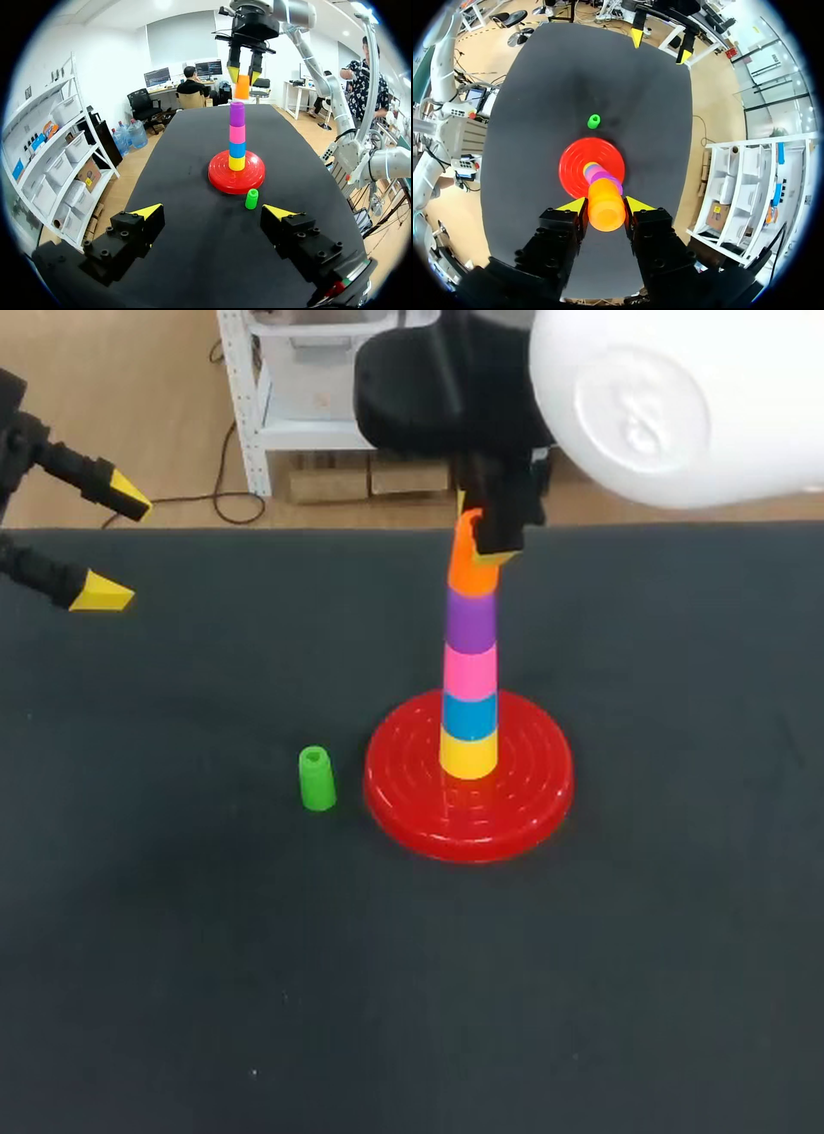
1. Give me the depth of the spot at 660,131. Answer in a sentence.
It's 40.4 cm away.
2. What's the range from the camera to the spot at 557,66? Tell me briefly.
Roughly 33.8 cm from the viewpoint.
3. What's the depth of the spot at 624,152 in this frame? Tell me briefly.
Looks like 37.7 cm.
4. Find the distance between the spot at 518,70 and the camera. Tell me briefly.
Approximately 30.7 cm.
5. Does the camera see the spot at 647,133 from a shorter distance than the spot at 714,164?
Yes
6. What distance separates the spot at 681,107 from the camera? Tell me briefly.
Approximately 42.9 cm.
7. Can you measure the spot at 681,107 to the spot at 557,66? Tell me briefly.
Estimated: 44.1 cm.
